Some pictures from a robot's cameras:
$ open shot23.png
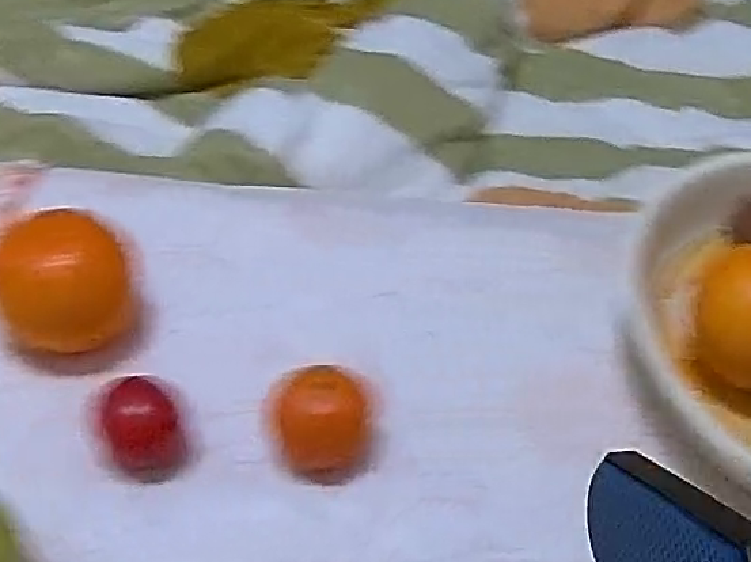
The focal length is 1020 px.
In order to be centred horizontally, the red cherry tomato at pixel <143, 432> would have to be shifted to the right.
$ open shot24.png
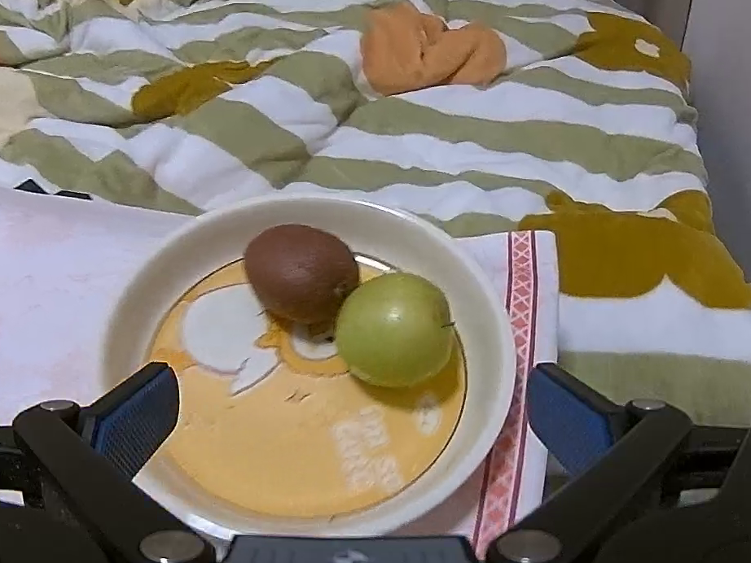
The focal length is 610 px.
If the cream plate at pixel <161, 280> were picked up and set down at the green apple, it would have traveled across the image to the right.
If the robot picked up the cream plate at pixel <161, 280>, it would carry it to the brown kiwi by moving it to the right in the frame.
